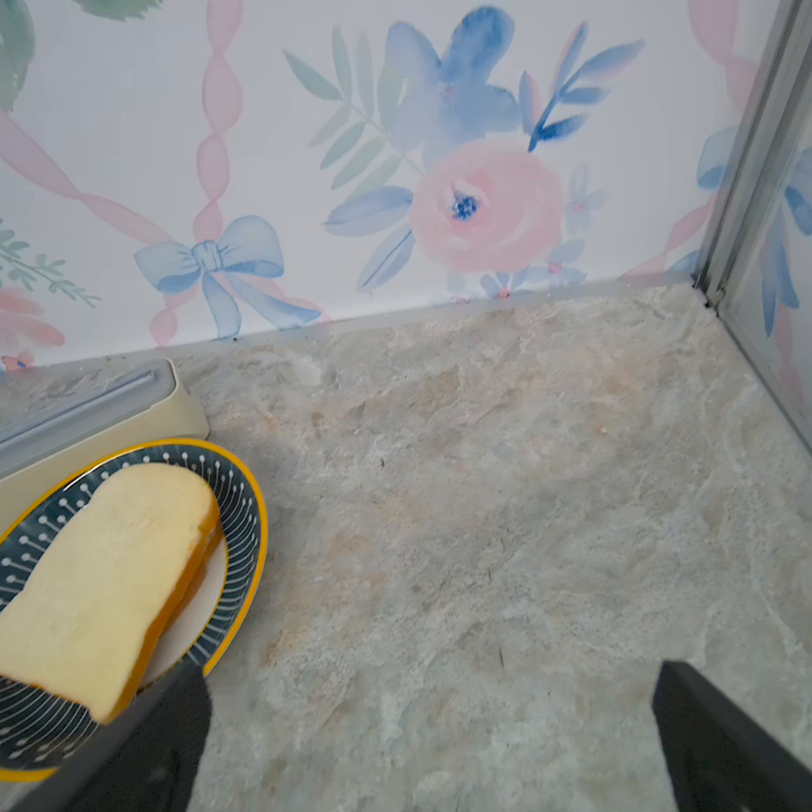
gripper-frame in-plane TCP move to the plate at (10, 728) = left: 24.8 cm, then down: 18.2 cm
